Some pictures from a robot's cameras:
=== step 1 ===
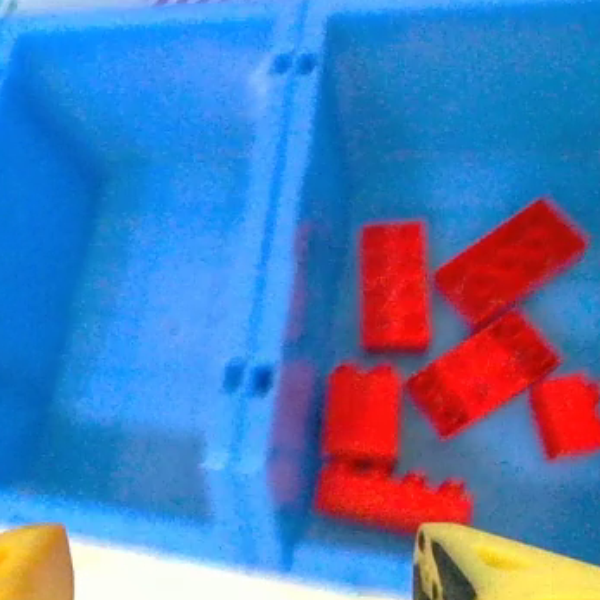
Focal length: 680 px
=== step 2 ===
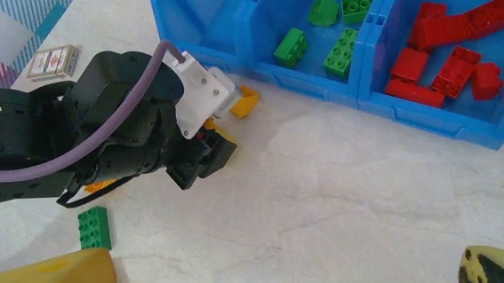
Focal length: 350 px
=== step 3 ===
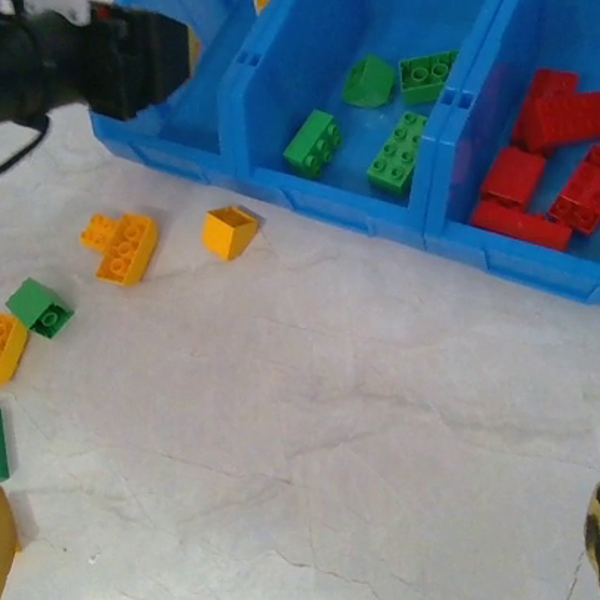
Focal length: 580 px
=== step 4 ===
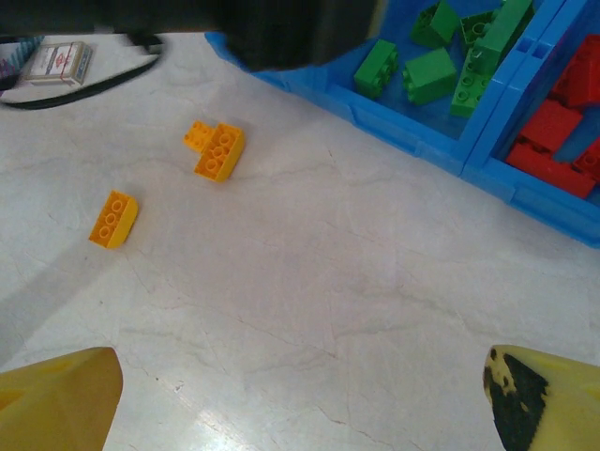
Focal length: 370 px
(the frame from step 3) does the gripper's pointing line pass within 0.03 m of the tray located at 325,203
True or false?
False.
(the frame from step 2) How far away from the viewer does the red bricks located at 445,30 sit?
About 0.414 m.
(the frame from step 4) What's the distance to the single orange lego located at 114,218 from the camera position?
About 0.422 m.
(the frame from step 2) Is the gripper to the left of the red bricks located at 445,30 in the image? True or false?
True.
